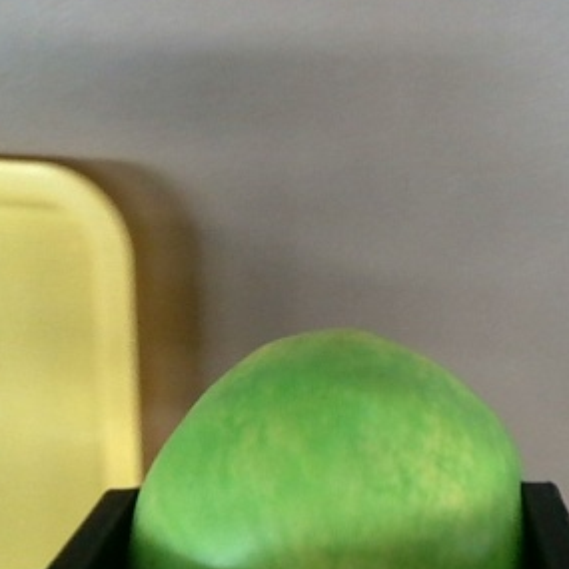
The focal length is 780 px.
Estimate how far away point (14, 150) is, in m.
0.32
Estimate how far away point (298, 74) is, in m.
0.29
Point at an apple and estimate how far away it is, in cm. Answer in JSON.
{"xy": [326, 540], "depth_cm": 12.4}
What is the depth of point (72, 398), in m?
0.34
